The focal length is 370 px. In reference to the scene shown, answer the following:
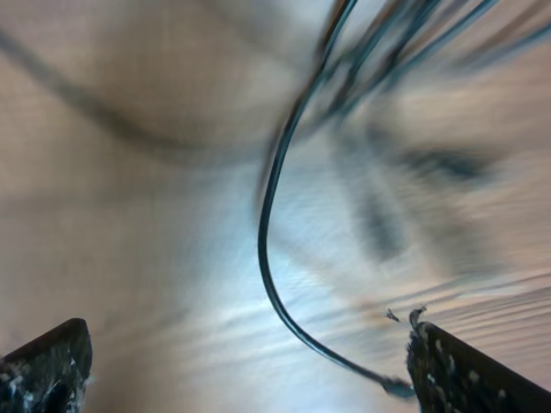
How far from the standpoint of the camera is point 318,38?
6.42 inches

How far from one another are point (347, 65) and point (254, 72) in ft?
0.138

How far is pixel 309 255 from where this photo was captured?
21.9 centimetres

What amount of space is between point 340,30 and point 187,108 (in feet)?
0.249

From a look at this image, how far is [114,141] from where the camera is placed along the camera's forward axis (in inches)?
6.98

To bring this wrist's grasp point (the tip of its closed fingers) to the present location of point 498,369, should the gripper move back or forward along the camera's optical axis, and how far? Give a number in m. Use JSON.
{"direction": "back", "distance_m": 0.024}

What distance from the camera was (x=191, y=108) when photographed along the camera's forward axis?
17.3 centimetres

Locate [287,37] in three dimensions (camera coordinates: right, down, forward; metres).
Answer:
(0.005, -0.073, 0.162)

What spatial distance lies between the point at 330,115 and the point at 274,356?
0.557ft

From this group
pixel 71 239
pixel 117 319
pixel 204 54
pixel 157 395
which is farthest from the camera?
pixel 157 395

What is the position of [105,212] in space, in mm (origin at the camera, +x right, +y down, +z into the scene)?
(-92, 3, 196)

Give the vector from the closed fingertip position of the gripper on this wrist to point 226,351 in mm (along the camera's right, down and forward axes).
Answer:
(-27, 66, 159)

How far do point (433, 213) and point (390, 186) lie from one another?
0.105 ft

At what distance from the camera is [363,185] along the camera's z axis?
0.656ft

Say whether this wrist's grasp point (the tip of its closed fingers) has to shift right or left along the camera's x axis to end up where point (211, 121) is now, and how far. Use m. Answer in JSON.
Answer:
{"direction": "left", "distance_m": 0.024}

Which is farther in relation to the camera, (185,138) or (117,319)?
(117,319)

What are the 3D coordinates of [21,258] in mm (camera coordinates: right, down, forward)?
(-147, 30, 206)

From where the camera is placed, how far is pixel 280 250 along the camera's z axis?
0.216m

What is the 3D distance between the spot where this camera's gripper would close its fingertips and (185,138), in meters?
0.114

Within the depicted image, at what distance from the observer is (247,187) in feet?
0.640

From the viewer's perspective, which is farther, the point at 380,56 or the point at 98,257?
the point at 98,257

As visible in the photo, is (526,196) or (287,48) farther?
(526,196)

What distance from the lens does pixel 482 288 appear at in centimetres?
24.2

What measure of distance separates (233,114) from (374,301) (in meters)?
0.148

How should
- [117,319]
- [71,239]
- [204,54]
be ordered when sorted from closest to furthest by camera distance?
[204,54] < [71,239] < [117,319]

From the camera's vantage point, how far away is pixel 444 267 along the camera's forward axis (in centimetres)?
23.2

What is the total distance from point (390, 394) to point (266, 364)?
102mm
